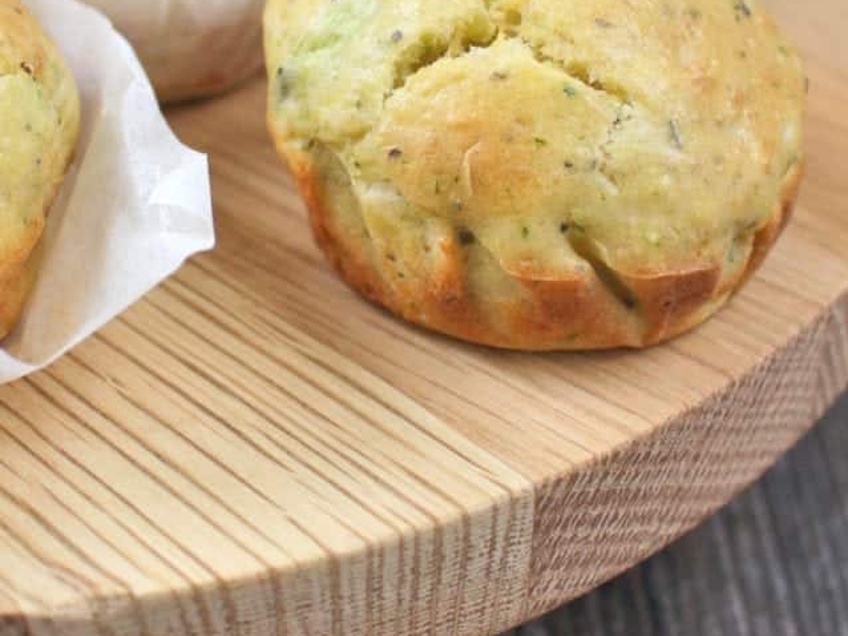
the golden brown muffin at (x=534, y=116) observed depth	0.347 m
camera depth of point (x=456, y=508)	0.328 m
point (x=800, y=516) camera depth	0.412 m
